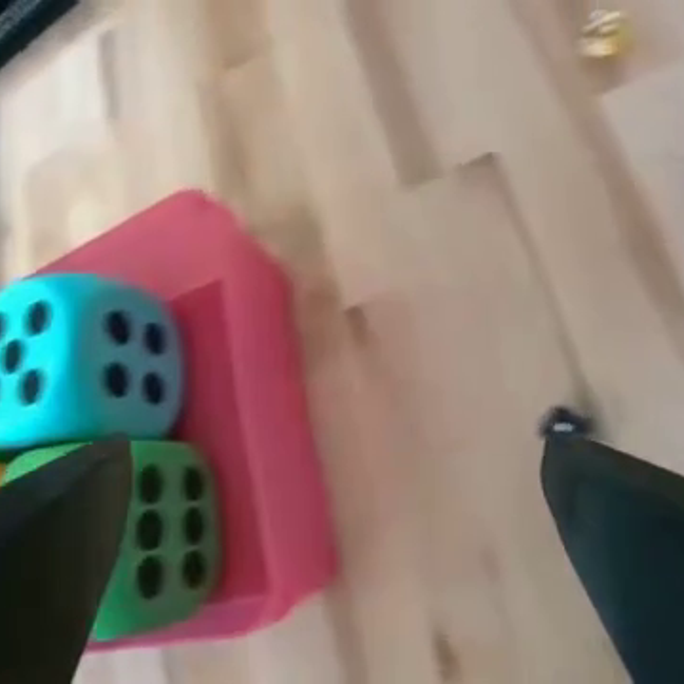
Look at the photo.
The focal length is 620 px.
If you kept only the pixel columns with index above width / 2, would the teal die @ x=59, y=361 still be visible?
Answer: No.
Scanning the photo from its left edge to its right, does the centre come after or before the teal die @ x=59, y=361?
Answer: After.
